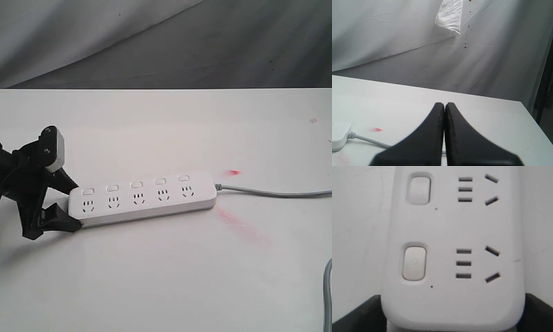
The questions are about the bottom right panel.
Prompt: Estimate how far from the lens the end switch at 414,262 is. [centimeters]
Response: Looks like 10.2 cm.

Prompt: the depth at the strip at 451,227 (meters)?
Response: 0.105 m from the camera.

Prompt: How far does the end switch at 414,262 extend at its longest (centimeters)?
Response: I'd guess 1.6 cm.

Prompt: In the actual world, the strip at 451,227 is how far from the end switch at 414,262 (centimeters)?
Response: 2.3 cm

